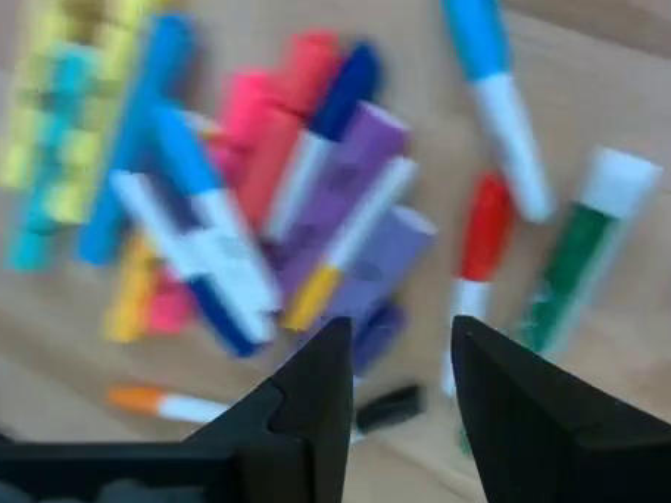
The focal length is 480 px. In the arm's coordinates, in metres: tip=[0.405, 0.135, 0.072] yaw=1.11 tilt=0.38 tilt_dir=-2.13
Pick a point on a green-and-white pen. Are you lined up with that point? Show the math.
Green-and-white pen: at (577, 256)
Going straight down, the gripper lands at: (468, 257)
Error right in the picture ~ 0.035 m
Error up in the picture ~ 0.006 m
Picture right, in the arm's axes = (cos(yaw), sin(yaw)) = (cos(1.11), sin(1.11)) = (0.445, 0.896)
Picture up, in the arm's axes = (-sin(yaw), cos(yaw)) = (-0.896, 0.445)
Move = error right * picture right + error up * picture up = 0.035 * (0.445, 0.896) + 0.006 * (-0.896, 0.445) = (0.010, 0.034) m
Target = tip + move = (0.405, 0.135) + (0.010, 0.034) = (0.415, 0.169) m
Length of the move = sqrt(0.010**2 + 0.034**2) = 0.035 m
Lined up (within 0.02 m)? 0.035 >= 0.02, so no
